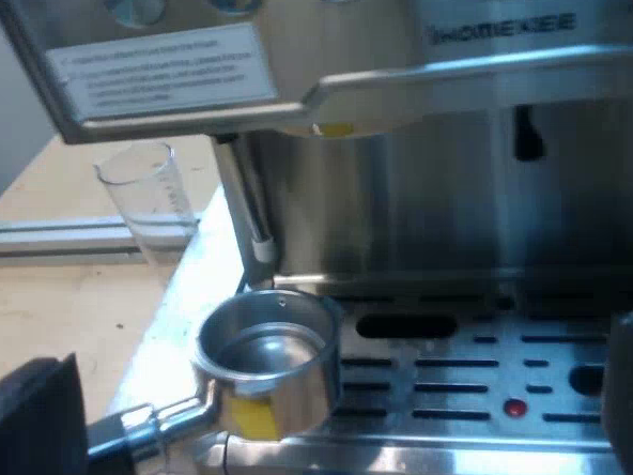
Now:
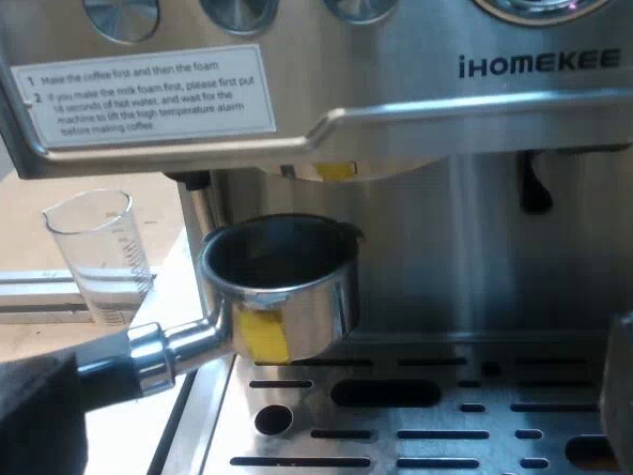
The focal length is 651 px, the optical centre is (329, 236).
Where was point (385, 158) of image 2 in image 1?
[372, 119]
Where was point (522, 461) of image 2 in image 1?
[528, 387]
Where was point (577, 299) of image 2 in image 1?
[590, 236]
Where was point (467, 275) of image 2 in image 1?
[483, 216]
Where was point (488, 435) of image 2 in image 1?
[497, 364]
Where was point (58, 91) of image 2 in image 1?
[88, 70]
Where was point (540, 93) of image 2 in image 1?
[505, 56]
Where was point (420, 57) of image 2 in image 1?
[395, 28]
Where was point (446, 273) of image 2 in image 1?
[462, 215]
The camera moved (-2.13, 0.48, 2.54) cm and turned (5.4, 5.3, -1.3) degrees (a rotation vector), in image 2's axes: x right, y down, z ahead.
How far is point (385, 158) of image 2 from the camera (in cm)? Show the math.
In image 1: (372, 119)
Lens distortion: small
Without the rotation = (372, 119) rotated by (-5.4, -5.3, 1.3) degrees = (313, 182)
Shift in x = 313 - 385 = -72 px
Pixels from centre = 313 - 329 = -16 px
Depth = (focal length * move right - pixels from centre * move ahead) / shift = (651 * (-2.13) - (-16) * 2.54) / (-72) = (-1386.63 - (-40.64)) / (-72) = -1345.99 / (-72) = 18.7 cm
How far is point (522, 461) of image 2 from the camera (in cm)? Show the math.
In image 1: (528, 387)
Lens distortion: small
Without the rotation = (528, 387) rotated by (-5.4, -5.3, 1.3) degrees = (464, 453)
Shift in x = 464 - 522 = -58 px
Pixels from centre = 464 - 329 = 135 px
Depth = (focal length * move right - pixels from centre * move ahead) / shift = (651 * (-2.13) - 135 * 2.54) / (-58) = (-1386.63 - 342.9) / (-58) = -1729.53 / (-58) = 29.8 cm
